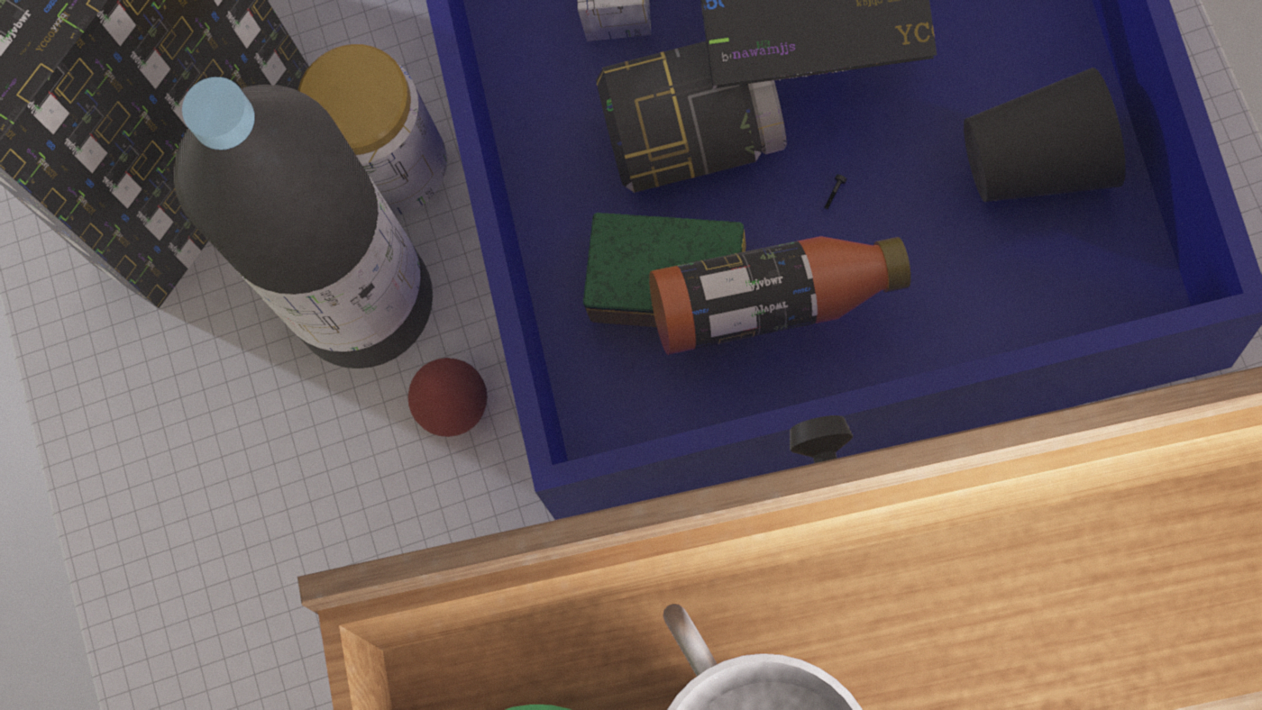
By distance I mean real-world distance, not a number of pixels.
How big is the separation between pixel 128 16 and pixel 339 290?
180mm

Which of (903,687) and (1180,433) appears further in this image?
(903,687)

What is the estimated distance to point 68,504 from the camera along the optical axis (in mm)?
1243

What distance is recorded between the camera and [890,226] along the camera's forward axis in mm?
1235

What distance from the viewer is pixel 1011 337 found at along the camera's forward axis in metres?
1.210

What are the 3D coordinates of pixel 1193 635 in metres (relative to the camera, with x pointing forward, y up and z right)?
(0.908, -0.124, 0.248)

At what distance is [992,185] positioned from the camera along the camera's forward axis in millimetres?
1185

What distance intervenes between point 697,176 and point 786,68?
3.56 inches

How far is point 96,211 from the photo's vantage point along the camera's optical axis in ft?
3.732

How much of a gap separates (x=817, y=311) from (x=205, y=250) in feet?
1.278

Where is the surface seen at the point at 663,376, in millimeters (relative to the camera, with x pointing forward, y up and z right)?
(1225, -13, 20)

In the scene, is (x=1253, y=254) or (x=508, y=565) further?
(x=1253, y=254)

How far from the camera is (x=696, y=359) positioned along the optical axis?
122.5cm

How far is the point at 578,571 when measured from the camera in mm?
856

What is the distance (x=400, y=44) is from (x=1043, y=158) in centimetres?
41.0

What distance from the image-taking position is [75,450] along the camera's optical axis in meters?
1.252

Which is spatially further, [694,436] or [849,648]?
[694,436]
